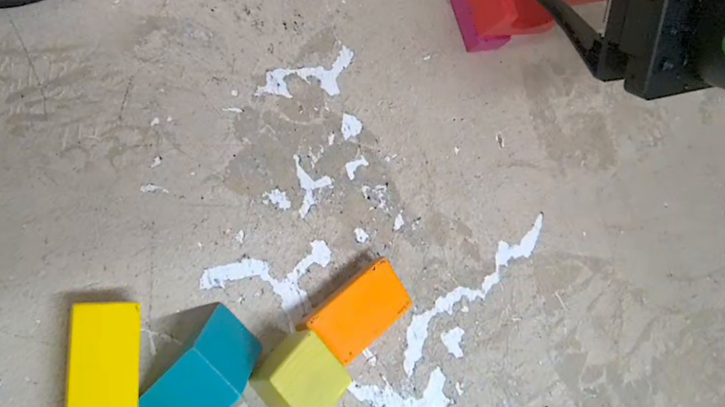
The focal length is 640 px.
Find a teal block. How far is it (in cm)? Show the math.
Location: (196, 389)
Opposite edges: (176, 359), (232, 406)
Span in the image = √((232 − 176)² + (406 − 359)²) = 73 px
True span ≈ 3.1 cm
Distance from the camera = focal length × true span ÷ span in the image = 640 × 3.1 ÷ 73 = 27.2 cm
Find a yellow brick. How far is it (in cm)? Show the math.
Location: (108, 325)
Opposite edges: (67, 381), (139, 384)
Span in the image = √((139 − 67)² + (384 − 381)²) = 72 px
True span ≈ 2.8 cm
Distance from the camera = focal length × true span ÷ span in the image = 640 × 2.8 ÷ 72 = 24.9 cm
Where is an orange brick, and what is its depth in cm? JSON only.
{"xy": [368, 305], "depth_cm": 32.9}
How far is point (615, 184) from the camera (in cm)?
46.1
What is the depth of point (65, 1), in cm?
32.0
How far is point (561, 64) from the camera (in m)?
0.474
